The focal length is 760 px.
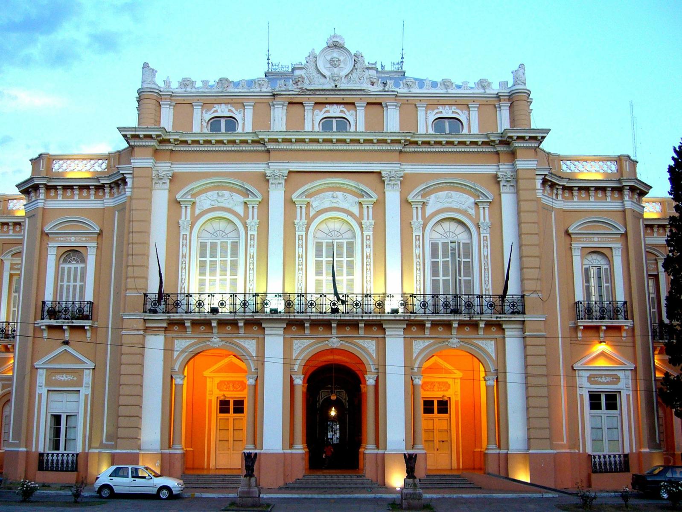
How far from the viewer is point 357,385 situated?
28625 millimetres

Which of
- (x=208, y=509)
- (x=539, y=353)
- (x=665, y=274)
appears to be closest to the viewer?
(x=208, y=509)

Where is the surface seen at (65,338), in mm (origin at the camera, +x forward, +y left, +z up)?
(26453, 9550, -2848)

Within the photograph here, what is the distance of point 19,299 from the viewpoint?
27750 millimetres

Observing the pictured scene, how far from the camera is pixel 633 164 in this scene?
92.7ft

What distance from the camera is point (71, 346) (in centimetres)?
2639

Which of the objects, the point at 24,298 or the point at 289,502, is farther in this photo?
the point at 24,298

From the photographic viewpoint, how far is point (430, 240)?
26.6 m

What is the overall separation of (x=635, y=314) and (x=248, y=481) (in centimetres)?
1481

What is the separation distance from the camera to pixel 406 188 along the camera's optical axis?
26.7 m

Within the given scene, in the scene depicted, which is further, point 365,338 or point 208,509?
point 365,338

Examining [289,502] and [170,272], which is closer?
[289,502]

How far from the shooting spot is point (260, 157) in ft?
87.7

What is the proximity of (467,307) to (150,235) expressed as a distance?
11.0m

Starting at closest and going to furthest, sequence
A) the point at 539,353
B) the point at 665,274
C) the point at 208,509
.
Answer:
the point at 208,509 < the point at 539,353 < the point at 665,274

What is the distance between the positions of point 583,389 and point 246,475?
12178 mm

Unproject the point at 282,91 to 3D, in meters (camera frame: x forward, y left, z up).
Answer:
(27.05, 2.08, 5.82)

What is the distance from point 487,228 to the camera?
26453mm

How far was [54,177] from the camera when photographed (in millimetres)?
27766

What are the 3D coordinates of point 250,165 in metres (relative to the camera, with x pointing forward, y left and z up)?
(26.64, 3.17, 3.15)

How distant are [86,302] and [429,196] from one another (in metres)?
12.5

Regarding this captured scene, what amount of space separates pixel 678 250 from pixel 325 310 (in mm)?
12047

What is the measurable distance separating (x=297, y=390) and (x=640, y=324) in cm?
1228
